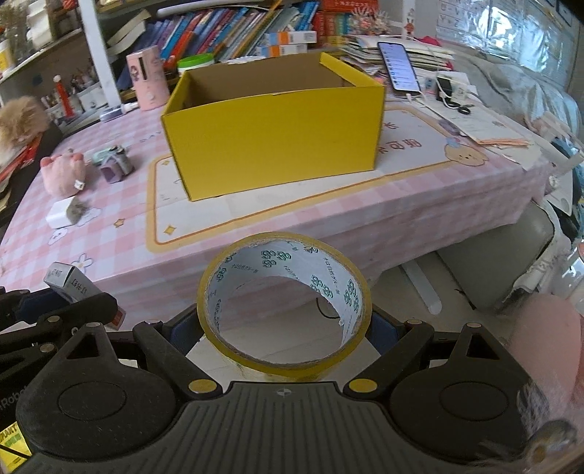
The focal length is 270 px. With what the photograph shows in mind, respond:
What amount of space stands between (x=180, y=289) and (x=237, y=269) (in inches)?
7.38

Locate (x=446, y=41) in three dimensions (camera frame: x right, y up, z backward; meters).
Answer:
(0.882, 1.075, -0.956)

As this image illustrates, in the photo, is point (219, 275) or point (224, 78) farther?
point (224, 78)

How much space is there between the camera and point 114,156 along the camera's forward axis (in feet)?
1.195

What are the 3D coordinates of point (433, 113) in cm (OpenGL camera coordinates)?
(33.5, 28.5, -48.6)

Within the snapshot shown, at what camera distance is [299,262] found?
0.157 m

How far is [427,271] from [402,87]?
856mm

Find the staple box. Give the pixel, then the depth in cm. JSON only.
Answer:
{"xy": [69, 283], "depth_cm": 11.6}

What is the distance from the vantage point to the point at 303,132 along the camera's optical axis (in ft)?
0.940

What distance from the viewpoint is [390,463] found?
33mm

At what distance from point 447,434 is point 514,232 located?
0.862 metres

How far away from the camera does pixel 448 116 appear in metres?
0.457

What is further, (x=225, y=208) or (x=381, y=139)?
(x=381, y=139)

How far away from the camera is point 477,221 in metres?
0.435

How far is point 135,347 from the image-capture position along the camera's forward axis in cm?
7.7

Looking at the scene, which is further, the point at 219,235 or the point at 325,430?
the point at 219,235

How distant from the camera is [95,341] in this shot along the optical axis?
0.068m

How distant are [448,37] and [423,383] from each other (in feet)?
5.560

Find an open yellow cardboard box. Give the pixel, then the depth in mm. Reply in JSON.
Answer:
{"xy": [270, 120], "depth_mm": 268}
